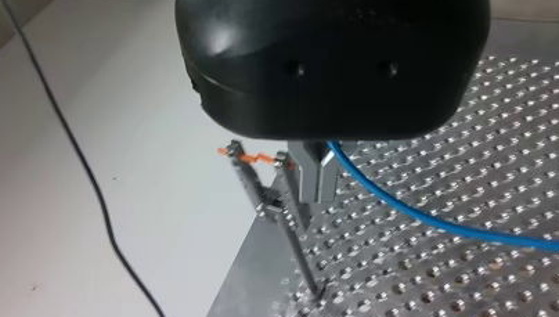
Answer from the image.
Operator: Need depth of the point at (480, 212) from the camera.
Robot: The point at (480, 212) sits about 12.9 inches away.
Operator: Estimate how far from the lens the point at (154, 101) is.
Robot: Roughly 66.3 inches.
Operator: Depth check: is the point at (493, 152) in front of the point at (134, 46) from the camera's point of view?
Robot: yes
